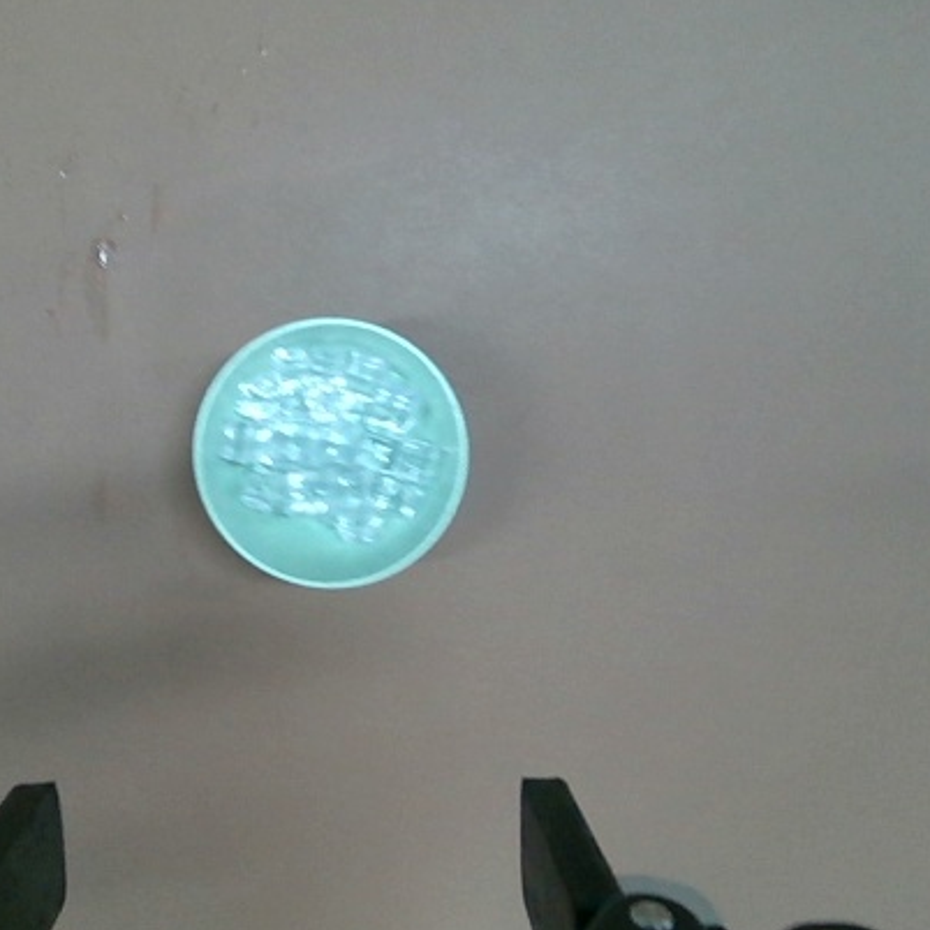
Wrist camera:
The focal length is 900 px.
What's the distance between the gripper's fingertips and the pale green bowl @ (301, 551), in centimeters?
roughly 31.5 centimeters
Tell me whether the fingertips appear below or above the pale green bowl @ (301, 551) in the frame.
below
